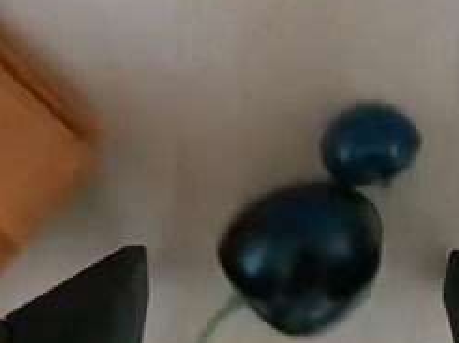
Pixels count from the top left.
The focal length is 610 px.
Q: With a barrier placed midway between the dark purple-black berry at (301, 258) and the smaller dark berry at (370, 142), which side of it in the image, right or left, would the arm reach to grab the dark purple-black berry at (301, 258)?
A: Left.
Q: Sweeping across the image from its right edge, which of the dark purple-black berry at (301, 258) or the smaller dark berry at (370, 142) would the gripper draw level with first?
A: The smaller dark berry.
